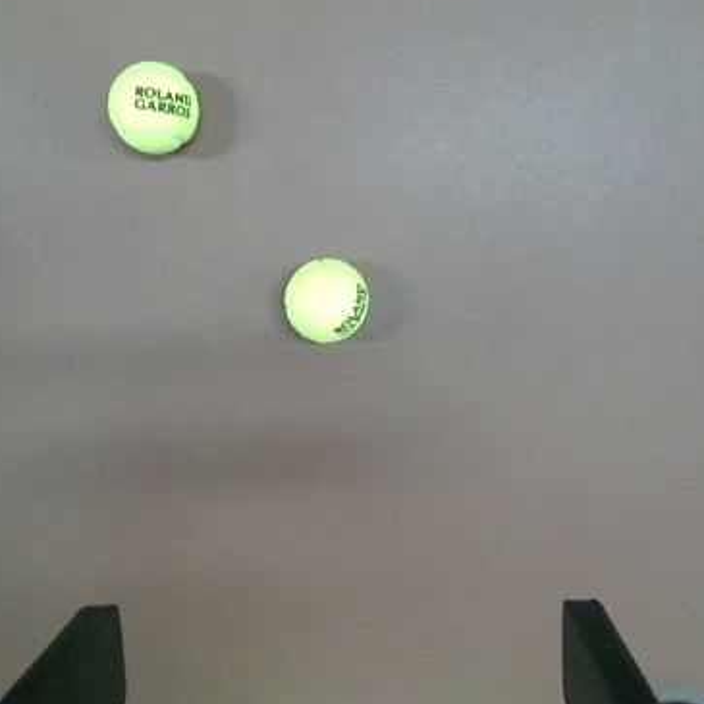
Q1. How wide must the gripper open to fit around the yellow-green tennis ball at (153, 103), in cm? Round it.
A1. 7 centimetres

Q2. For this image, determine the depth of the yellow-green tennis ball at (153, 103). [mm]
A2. 553 millimetres

